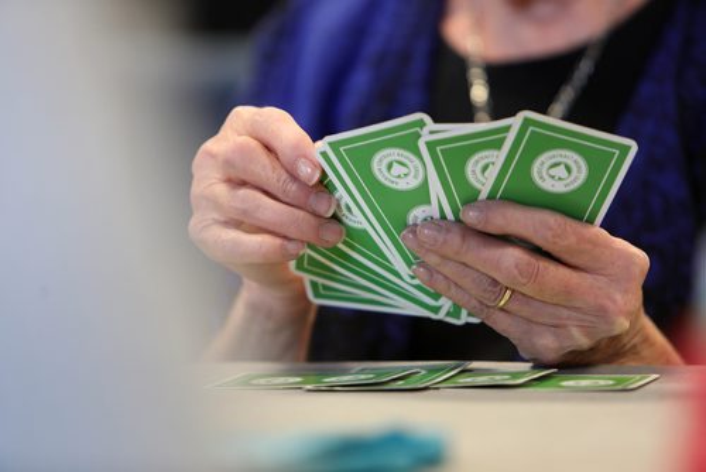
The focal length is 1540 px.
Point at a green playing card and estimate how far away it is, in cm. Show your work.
Position in the image: (314, 378)
Edges: (209, 386), (414, 370)
Apparent size = sqrt((414 - 209)^2 + (386 - 370)^2) = 206 px
Physical size: about 8.7 cm
Distance from the camera = focal length * physical size / apparent size = 1540 * 8.7 / 206 = 65.0 cm
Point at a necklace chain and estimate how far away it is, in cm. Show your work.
Position in the image: (559, 98)
Edges: (469, 86), (592, 72)
Apparent size = sqrt((592 - 469)^2 + (86 - 72)^2) = 124 px
Physical size: about 7.7 cm
Distance from the camera = focal length * physical size / apparent size = 1540 * 7.7 / 124 = 95.6 cm
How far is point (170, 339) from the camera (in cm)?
38.6
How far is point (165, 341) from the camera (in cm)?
38.6
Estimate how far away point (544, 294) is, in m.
0.649
